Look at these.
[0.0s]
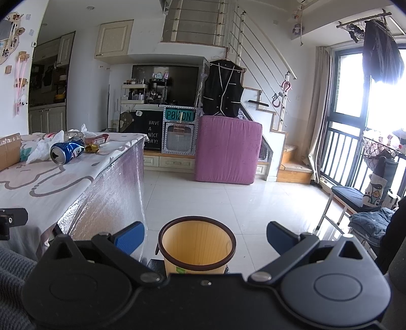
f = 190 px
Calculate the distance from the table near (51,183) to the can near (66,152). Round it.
Around 0.1 meters
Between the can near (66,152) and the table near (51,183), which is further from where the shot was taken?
The can
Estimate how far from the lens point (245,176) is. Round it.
Around 2.2 meters
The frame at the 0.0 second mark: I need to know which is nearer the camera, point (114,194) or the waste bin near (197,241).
Point (114,194)
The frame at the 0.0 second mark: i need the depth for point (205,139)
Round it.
Around 2.0 meters
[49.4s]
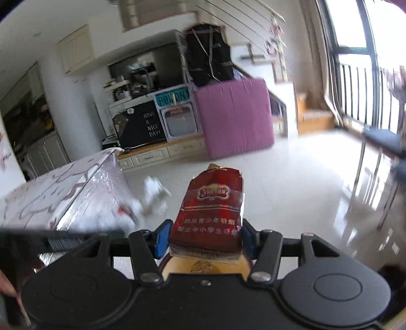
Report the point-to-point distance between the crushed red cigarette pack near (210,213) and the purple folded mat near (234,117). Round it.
Around 1.8 meters
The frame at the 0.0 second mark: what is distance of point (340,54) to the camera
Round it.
Around 1.9 meters
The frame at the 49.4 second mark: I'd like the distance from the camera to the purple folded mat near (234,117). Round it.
Around 1.8 meters
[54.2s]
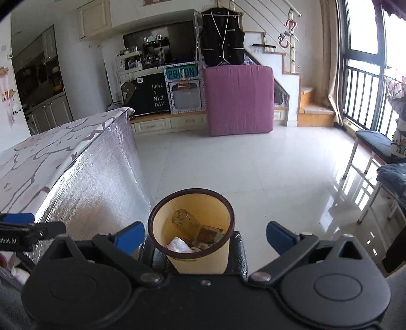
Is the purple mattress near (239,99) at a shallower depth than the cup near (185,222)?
No
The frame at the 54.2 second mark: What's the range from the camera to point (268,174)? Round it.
Around 1.5 meters
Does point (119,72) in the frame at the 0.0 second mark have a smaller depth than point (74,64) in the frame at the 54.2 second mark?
No
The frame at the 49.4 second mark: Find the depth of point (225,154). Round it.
Around 2.0 meters
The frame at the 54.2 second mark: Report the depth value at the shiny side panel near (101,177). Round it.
Around 0.5 meters
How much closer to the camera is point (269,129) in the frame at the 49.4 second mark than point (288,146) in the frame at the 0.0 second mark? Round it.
0.8 meters
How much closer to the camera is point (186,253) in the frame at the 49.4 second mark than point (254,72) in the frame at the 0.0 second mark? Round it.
1.9 meters
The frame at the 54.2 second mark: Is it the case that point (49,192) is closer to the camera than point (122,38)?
Yes
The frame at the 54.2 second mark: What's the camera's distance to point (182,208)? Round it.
Around 0.6 meters
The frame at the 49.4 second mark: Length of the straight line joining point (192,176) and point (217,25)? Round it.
Around 1.6 meters
